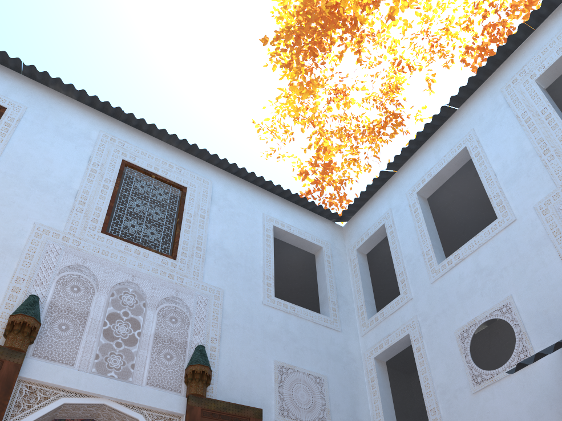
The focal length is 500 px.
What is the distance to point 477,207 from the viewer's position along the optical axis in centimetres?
597

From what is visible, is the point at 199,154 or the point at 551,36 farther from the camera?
the point at 199,154

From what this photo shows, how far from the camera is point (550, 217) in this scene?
359 centimetres

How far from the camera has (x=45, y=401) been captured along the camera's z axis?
115 inches

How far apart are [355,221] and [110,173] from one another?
279 cm

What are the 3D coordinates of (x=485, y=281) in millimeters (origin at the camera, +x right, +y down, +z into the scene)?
(1591, 546, 3839)

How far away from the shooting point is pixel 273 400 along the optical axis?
382cm

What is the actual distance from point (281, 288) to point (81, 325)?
12.4 ft

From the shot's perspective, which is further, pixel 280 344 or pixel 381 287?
pixel 381 287

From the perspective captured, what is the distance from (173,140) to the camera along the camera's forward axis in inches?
209

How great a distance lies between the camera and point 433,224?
191 inches

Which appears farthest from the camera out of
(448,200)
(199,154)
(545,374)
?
(448,200)

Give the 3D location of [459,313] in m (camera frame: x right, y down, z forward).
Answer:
(1.43, 0.82, 3.92)

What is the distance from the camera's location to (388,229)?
5248mm

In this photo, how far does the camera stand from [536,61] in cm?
442

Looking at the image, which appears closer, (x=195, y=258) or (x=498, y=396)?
(x=498, y=396)

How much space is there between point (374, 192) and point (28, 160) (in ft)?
11.8

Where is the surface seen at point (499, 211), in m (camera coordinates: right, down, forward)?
(1.74, 0.01, 4.03)

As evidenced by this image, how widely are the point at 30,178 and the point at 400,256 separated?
3.33m

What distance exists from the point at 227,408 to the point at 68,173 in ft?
7.75

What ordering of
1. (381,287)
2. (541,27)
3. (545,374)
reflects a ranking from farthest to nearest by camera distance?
1. (381,287)
2. (541,27)
3. (545,374)

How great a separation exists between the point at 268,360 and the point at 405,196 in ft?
7.54

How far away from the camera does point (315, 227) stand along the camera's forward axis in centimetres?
577
